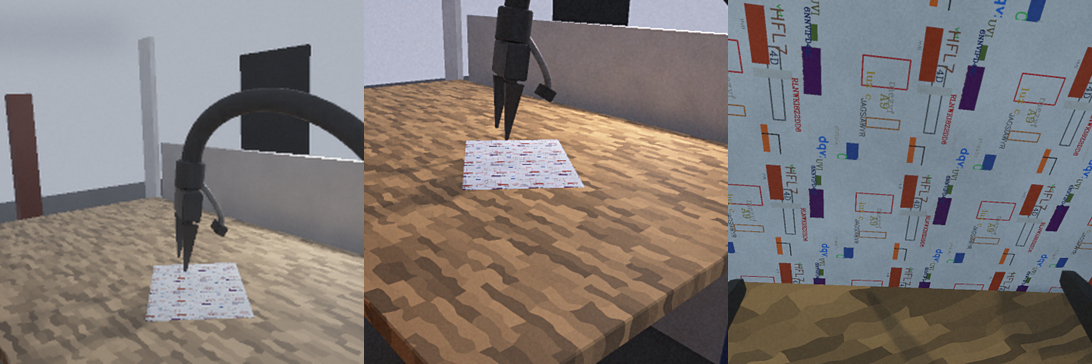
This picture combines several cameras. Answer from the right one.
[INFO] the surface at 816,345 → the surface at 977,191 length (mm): 159
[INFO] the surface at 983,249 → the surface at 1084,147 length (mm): 72
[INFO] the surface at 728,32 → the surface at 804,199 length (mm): 73
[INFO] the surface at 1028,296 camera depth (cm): 19.9
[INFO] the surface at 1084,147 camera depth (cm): 14.1
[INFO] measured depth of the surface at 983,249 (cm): 17.2
